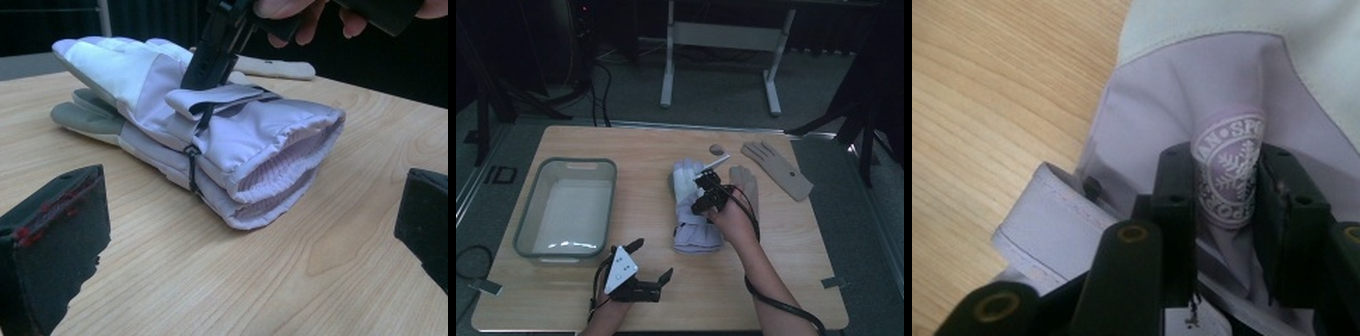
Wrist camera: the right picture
1. In this image, is the point at (1210, 160) over 5.5 cm away from the camera?
yes
2. Measure the point at (1251, 265) to the round snowflake badge at (1231, 173), straight line.
2.5 cm
3. What is the distance between the camera and the point at (1359, 179)?
13.1 cm
